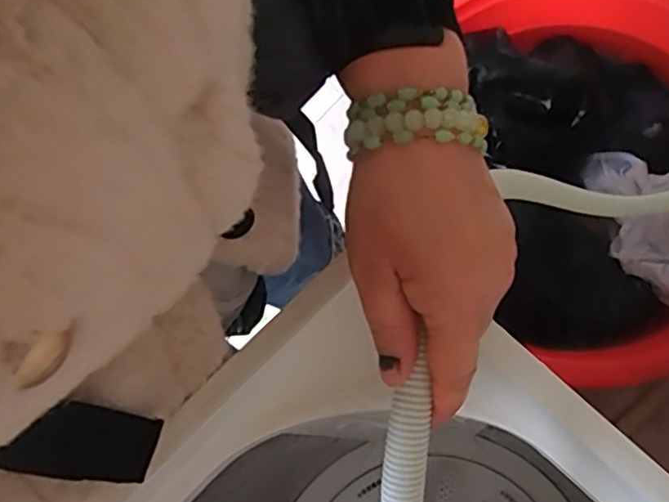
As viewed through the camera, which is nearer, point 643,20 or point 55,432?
point 55,432

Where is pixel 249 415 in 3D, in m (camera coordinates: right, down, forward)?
(-0.046, 0.093, 0.365)

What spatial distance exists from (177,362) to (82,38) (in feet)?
0.773

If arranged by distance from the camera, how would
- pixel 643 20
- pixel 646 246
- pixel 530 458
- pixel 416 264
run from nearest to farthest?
pixel 416 264 < pixel 530 458 < pixel 646 246 < pixel 643 20

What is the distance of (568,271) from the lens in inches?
44.60

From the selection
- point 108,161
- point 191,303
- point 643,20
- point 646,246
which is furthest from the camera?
point 643,20

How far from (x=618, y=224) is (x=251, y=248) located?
899 mm

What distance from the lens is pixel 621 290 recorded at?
1071 millimetres

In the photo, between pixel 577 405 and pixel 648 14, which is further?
pixel 648 14

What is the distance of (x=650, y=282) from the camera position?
1.032 metres

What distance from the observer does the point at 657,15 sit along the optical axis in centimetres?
113.3

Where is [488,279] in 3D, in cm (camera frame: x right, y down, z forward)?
(6.4, 1.2, 25.3)

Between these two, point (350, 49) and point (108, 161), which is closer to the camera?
point (108, 161)

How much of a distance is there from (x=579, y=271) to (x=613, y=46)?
461 mm

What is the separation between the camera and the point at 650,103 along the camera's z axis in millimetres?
1150

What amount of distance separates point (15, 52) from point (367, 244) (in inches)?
6.32

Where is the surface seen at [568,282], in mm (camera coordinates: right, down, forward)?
(442, 59, 1131)

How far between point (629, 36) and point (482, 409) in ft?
3.563

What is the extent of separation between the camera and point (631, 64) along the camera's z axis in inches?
46.35

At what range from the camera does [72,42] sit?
0.389ft

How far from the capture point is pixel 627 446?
1.020 ft

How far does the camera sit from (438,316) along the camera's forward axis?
252 mm

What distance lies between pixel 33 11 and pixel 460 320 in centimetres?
18.4
